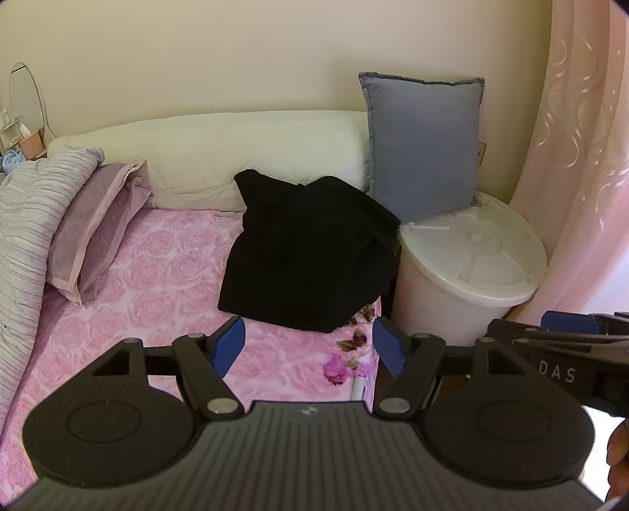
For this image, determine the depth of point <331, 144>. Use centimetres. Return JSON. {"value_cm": 75.3}
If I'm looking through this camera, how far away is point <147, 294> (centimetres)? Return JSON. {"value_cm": 67.4}
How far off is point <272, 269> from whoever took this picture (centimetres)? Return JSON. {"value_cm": 67.2}
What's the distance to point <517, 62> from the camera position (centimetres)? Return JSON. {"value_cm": 59.7}
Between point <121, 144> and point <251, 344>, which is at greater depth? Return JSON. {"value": "point <121, 144>"}
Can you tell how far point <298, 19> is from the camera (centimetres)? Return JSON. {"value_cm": 65.8}
